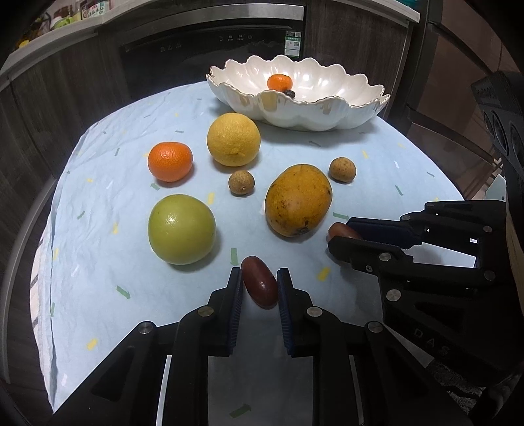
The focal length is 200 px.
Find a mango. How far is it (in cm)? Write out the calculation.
Position in the image: (299, 197)
Edges: (275, 180), (320, 221)
Apparent span = √((320 − 275)² + (221 − 180)²) = 61 px
Actual span ≈ 4.5 cm
Distance from the camera = focal length × actual span / apparent span = 200 × 4.5 / 61 = 14.8 cm
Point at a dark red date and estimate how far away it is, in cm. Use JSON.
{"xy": [259, 280], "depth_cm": 11.4}
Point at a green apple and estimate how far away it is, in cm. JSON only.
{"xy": [182, 228], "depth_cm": 11.2}
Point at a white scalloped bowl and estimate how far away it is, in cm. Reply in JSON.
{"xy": [331, 98], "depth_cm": 16.1}
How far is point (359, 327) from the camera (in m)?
0.068
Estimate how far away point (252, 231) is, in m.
0.157
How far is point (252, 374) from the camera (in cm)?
9.7
